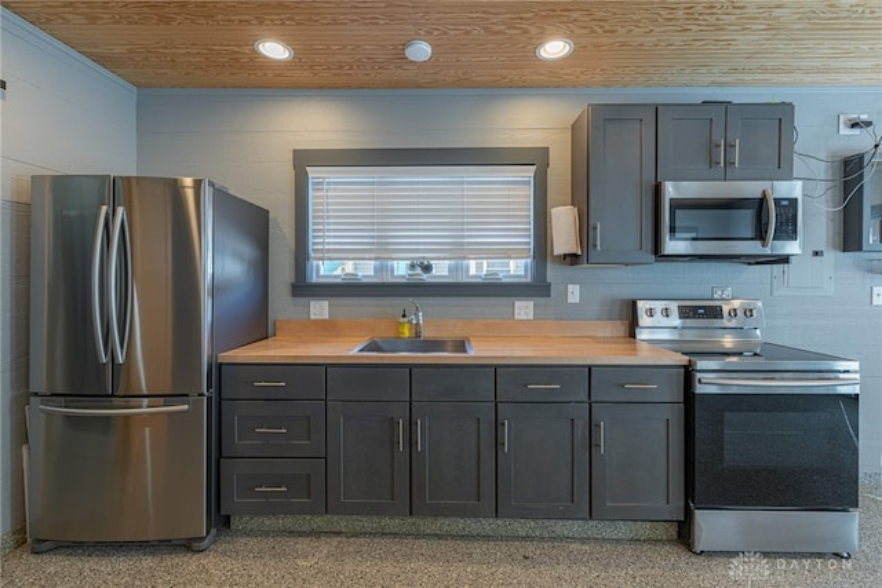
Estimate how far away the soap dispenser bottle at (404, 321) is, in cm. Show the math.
Edges: (405, 308), (404, 338)
Physical size ≈ 18.9 cm
Size in pixels = √((405 - 404)² + (338 - 308)²) = 30 px
Focal length ≈ 420 px
Distance = focal length × physical size / size in pixels = 420 × 18.9 / 30 = 264.6 cm
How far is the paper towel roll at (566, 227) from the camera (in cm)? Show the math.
Edges: (563, 205), (567, 255)
Physical size ≈ 29.3 cm
Size in pixels = √((567 - 563)² + (255 - 205)²) = 50 px
Distance = focal length × physical size / size in pixels = 420 × 29.3 / 50 = 246.1 cm
